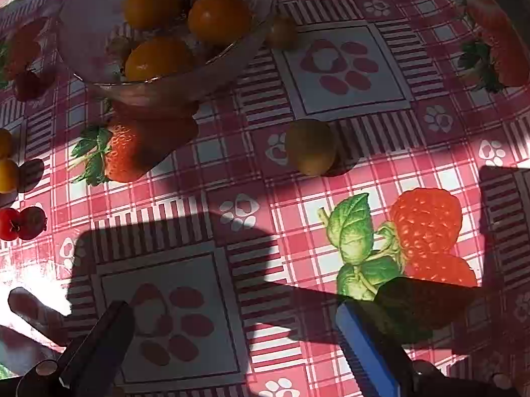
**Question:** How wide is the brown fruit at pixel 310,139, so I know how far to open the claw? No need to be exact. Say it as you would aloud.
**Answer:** Two centimetres.

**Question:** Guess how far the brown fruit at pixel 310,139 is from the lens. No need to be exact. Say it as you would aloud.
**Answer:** Thirteen centimetres.

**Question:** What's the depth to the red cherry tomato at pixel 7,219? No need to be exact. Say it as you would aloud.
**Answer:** Fifteen centimetres.

